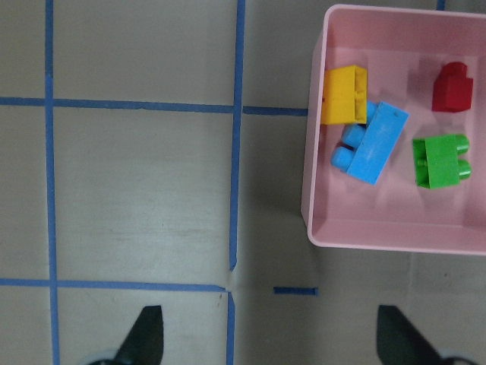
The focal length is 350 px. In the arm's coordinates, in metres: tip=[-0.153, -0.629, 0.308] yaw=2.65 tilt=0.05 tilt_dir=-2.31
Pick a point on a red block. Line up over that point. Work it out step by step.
Red block: pixel (452, 85)
Going straight down, the gripper lands at: (253, 212)
Gap right in the image ≈ 0.239 m
Gap up in the image ≈ 0.154 m
Image right, in the arm's axes = (cos(yaw), sin(yaw)) = (cos(2.65), sin(2.65)) = (-0.882, 0.472)
Image up, in the arm's axes = (-sin(yaw), cos(yaw)) = (-0.472, -0.882)
Move = gap right · image right + gap up · image up = 0.239 · (-0.882, 0.472) + 0.154 · (-0.472, -0.882) = (-0.283, -0.023) m
New position = tip + move = (-0.153, -0.629) + (-0.283, -0.023) = (-0.436, -0.652) m
Distance to move = √((-0.283)² + (-0.023)²) = 0.284 m
Lined up to begin with (within 0.02 m)? 0.284 ≥ 0.02, so no
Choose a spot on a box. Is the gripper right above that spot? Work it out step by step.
Box: pixel (404, 46)
Going straight down, the gripper lands at: (253, 212)
Gap right in the image ≈ 0.188 m
Gap up in the image ≈ 0.206 m
Image right, in the arm's axes = (cos(yaw), sin(yaw)) = (cos(2.65), sin(2.65)) = (-0.882, 0.472)
Image up, in the arm's axes = (-sin(yaw), cos(yaw)) = (-0.472, -0.882)
Move = gap right · image right + gap up · image up = 0.188 · (-0.882, 0.472) + 0.206 · (-0.472, -0.882) = (-0.263, -0.093) m
New position = tip + move = (-0.153, -0.629) + (-0.263, -0.093) = (-0.416, -0.722) m
Distance to move = √((-0.263)² + (-0.093)²) = 0.279 m
Lined up (within 0.02 m)? 0.279 ≥ 0.02, so no
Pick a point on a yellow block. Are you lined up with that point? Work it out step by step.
Yellow block: pixel (345, 83)
Going straight down, the gripper lands at: (253, 212)
Gap right in the image ≈ 0.111 m
Gap up in the image ≈ 0.159 m
Image right, in the arm's axes = (cos(yaw), sin(yaw)) = (cos(2.65), sin(2.65)) = (-0.882, 0.472)
Image up, in the arm's axes = (-sin(yaw), cos(yaw)) = (-0.472, -0.882)
Move = gap right · image right + gap up · image up = 0.111 · (-0.882, 0.472) + 0.159 · (-0.472, -0.882) = (-0.173, -0.088) m
New position = tip + move = (-0.153, -0.629) + (-0.173, -0.088) = (-0.326, -0.717) m
Distance to move = √((-0.173)² + (-0.088)²) = 0.194 m
Lined up (within 0.02 m)? 0.194 ≥ 0.02, so no
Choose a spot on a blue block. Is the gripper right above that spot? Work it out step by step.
Blue block: pixel (361, 159)
Going straight down, the gripper lands at: (253, 212)
Gap right in the image ≈ 0.132 m
Gap up in the image ≈ 0.069 m
Image right, in the arm's axes = (cos(yaw), sin(yaw)) = (cos(2.65), sin(2.65)) = (-0.882, 0.472)
Image up, in the arm's axes = (-sin(yaw), cos(yaw)) = (-0.472, -0.882)
Move = gap right · image right + gap up · image up = 0.132 · (-0.882, 0.472) + 0.069 · (-0.472, -0.882) = (-0.149, 0.001) m
New position = tip + move = (-0.153, -0.629) + (-0.149, 0.001) = (-0.302, -0.628) m
Distance to move = √((-0.149)² + 0.001²) = 0.149 m
Lined up (within 0.02 m)? 0.149 ≥ 0.02, so no
